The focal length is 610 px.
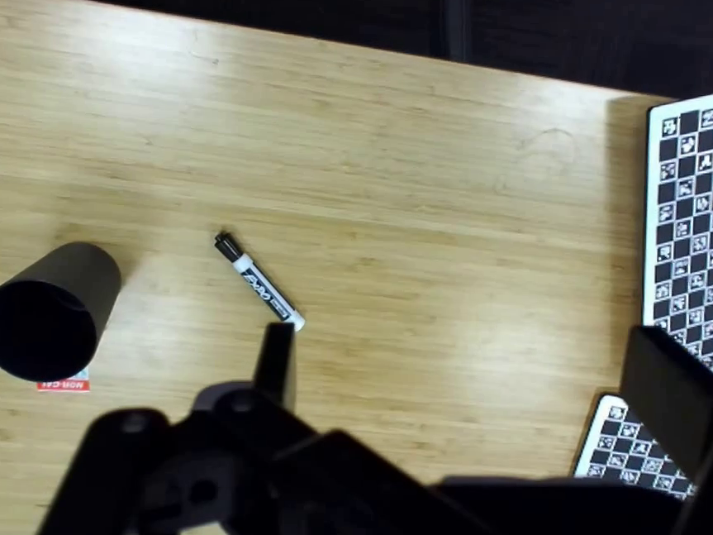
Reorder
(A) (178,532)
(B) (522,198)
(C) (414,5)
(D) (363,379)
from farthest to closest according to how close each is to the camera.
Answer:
(C) (414,5), (D) (363,379), (B) (522,198), (A) (178,532)

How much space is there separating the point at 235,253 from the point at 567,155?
32.6 centimetres

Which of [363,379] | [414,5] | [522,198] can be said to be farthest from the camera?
[414,5]

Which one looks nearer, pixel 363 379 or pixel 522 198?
pixel 522 198

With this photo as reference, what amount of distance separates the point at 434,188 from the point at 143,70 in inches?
10.88

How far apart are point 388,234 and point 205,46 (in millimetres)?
234

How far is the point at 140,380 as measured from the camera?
622 mm

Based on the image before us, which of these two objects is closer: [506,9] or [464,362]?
[464,362]

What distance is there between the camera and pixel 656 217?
54.6 centimetres

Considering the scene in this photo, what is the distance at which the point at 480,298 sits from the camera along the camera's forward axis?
0.624 m

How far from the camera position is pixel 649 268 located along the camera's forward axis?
0.561 metres

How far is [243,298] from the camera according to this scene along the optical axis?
599 millimetres

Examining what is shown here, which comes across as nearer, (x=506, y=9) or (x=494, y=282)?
(x=494, y=282)

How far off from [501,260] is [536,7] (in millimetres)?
956

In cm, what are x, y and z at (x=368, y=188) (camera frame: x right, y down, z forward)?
(1.1, -7.4, 56.9)

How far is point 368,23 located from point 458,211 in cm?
87.6

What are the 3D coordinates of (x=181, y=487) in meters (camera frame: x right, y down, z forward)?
(-0.032, 0.040, 0.111)

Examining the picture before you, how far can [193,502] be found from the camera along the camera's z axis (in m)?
0.113

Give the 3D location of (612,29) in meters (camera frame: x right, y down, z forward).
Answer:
(0.574, -0.534, 1.370)

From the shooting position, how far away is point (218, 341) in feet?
2.013

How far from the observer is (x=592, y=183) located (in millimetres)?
588

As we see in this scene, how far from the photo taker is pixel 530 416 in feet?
2.232

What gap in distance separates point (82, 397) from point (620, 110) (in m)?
0.599
